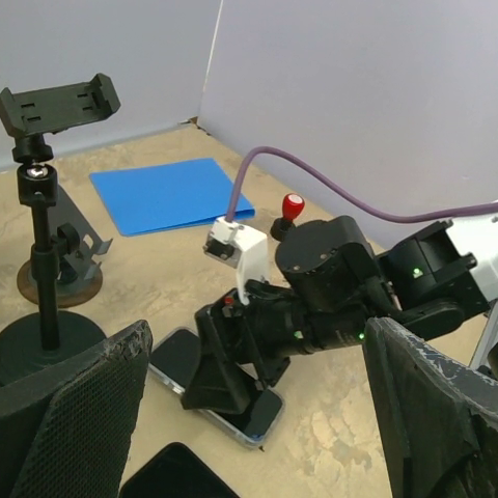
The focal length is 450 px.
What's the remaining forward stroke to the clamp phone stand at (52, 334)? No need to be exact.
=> approximately 15 cm
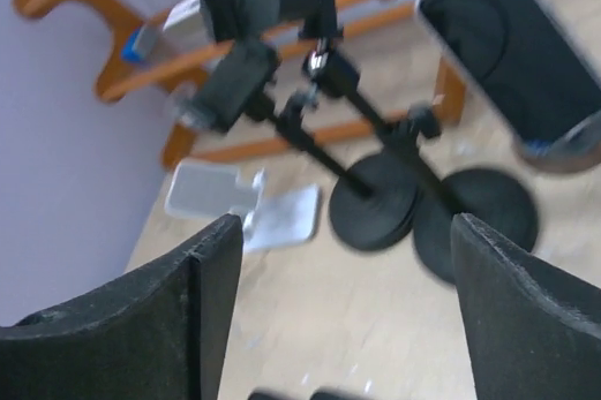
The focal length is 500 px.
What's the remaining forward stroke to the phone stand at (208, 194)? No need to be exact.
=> approximately 24 cm
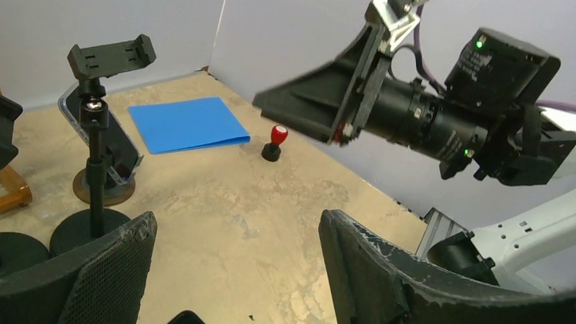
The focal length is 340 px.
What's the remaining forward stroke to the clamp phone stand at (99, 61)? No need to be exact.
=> approximately 19 cm
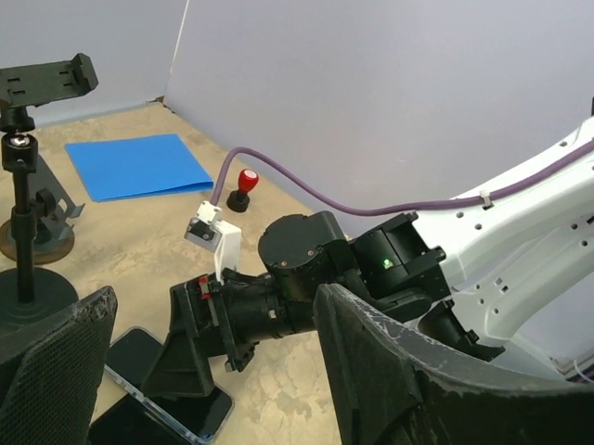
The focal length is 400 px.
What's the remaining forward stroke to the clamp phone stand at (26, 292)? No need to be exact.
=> approximately 16 cm
